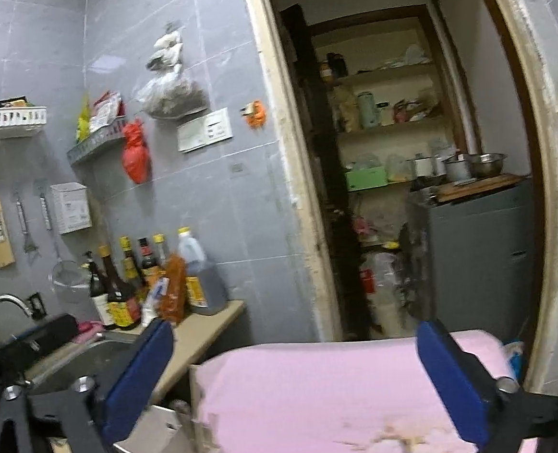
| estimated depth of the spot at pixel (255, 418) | 38.2 centimeters |
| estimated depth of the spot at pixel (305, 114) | 84.8 centimeters |
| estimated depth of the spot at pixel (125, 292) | 80.9 centimeters |
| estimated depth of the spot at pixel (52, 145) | 80.1 centimeters |
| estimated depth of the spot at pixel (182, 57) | 76.4 centimeters |
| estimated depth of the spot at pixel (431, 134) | 178.7 centimeters |
